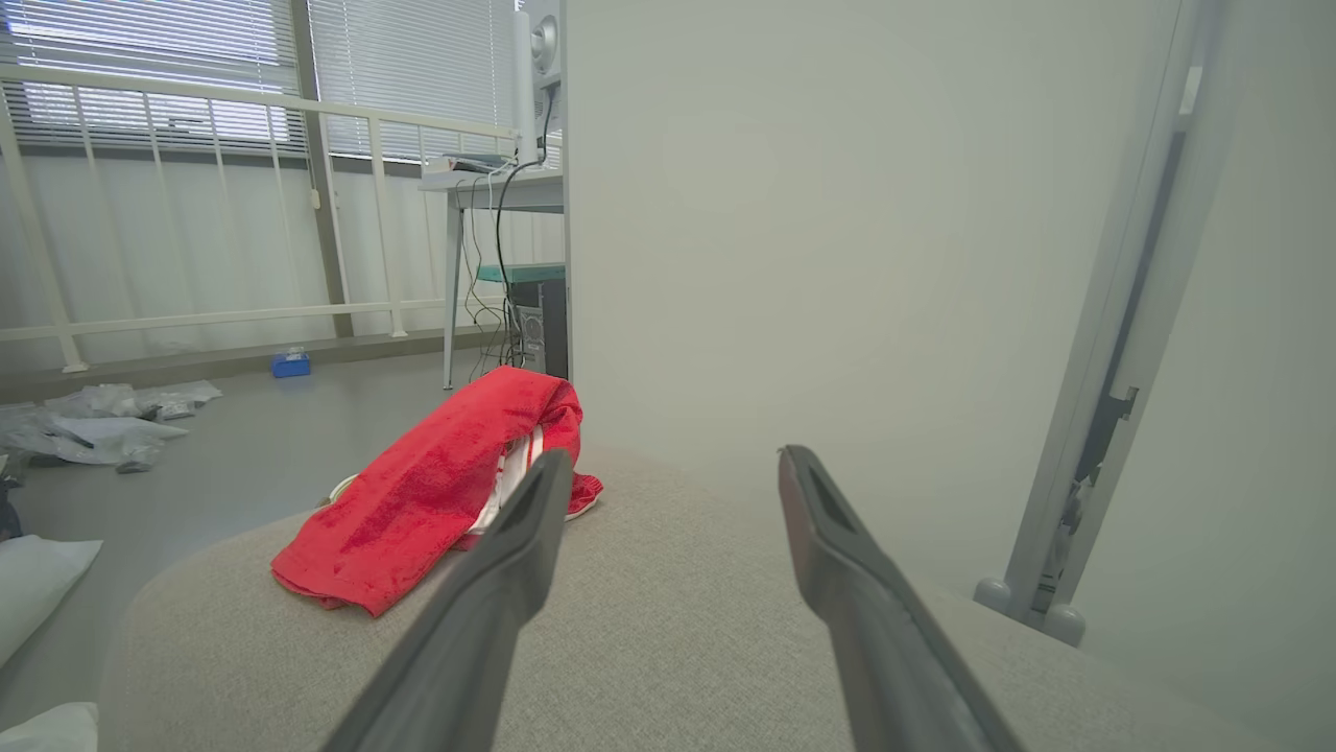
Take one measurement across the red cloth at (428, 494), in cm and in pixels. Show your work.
True span: about 25.1 cm
Endpoints: (303, 594), (569, 383)
Span in the image = sqrt((569 - 303)^2 + (594 - 383)^2) = 340 px
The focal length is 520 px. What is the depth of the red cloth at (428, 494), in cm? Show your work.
Distance from the camera = focal length * true span / span in the image = 520 * 25.1 / 340 = 38.4 cm
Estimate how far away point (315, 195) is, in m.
2.103
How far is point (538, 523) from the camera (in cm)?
8.3
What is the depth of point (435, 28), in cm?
222.5
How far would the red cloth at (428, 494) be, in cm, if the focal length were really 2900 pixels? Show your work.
Distance from the camera = focal length * true span / span in the image = 2900 * 25.1 / 340 = 214.1 cm
